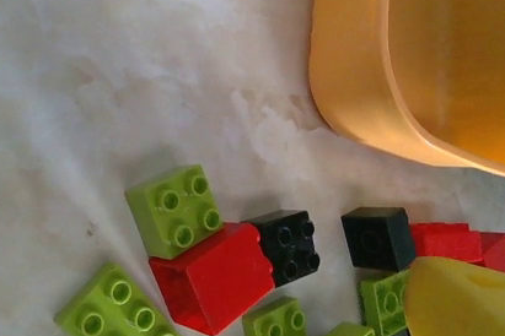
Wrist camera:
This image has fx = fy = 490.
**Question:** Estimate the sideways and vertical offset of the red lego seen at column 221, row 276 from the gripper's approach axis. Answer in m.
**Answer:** right: 0.011 / down: 0.081

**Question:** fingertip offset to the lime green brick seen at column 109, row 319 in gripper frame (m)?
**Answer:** left: 0.034 / down: 0.090 / forward: 0.065

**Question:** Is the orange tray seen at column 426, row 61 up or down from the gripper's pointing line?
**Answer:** down

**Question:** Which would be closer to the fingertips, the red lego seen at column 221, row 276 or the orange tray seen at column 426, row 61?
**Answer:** red lego

